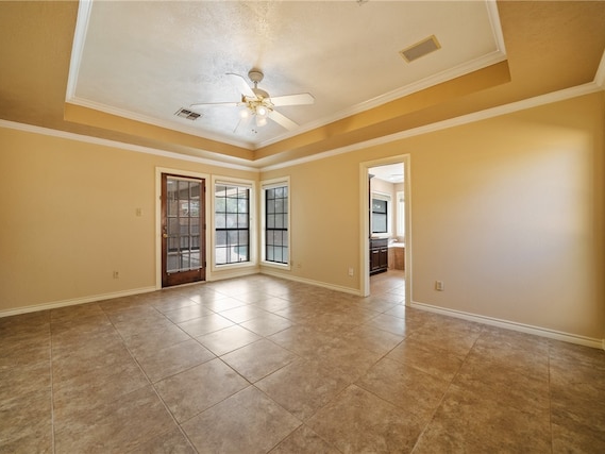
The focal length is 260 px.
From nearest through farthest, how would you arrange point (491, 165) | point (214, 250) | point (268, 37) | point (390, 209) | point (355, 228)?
point (268, 37), point (491, 165), point (355, 228), point (214, 250), point (390, 209)

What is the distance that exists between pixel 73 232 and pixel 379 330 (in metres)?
4.60

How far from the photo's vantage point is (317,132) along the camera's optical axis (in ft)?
14.1

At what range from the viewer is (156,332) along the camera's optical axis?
2.94 meters

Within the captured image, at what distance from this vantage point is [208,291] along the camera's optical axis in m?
4.67

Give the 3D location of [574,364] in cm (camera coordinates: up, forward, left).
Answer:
(-119, 229, -237)

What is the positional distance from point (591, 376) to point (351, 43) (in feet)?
11.3

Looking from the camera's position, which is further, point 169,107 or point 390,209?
point 390,209

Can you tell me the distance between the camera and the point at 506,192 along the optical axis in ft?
9.98

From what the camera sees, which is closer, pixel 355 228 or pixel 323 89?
pixel 323 89

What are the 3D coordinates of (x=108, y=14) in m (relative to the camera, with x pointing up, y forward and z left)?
(1.67, 2.02, 1.52)

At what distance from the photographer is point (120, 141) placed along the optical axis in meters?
4.21

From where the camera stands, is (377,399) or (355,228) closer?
(377,399)

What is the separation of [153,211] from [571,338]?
600cm

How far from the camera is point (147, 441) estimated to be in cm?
147

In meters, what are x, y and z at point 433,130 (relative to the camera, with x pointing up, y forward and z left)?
(1.33, 3.58, -1.79)

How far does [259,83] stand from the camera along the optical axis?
3053 mm

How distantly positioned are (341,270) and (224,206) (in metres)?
3.04

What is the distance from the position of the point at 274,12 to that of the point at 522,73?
7.46 ft

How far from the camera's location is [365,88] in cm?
317

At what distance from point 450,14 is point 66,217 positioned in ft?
17.3

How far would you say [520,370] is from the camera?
2.20m

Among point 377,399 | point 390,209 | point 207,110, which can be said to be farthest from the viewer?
point 390,209
